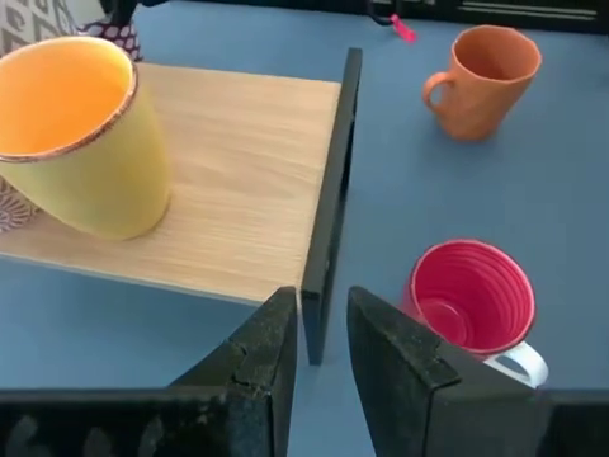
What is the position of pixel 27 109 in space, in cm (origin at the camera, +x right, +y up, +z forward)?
(-15.3, 6.5, 21.8)

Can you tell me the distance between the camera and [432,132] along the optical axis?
0.505 meters

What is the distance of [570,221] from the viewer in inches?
17.50

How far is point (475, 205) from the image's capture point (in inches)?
17.90

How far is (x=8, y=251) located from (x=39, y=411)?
29.1 cm

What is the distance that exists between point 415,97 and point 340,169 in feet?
1.084

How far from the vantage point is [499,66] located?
0.469m

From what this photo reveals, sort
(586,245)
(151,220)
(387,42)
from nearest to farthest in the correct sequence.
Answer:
(151,220) → (586,245) → (387,42)

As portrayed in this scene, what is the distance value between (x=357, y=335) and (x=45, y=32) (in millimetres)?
301

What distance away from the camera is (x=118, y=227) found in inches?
9.86

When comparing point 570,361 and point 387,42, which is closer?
point 570,361

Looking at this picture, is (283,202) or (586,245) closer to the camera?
(283,202)

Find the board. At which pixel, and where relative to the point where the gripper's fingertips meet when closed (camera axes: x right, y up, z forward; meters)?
(245, 166), offset (-0.048, 0.065, 0.189)

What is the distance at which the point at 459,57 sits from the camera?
1.510 ft

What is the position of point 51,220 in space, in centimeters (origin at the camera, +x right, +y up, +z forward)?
(-17.7, 0.6, 27.8)

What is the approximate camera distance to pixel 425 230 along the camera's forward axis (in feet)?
1.443

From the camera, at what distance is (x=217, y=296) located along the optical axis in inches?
10.05

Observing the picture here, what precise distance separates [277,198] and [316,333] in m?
0.095
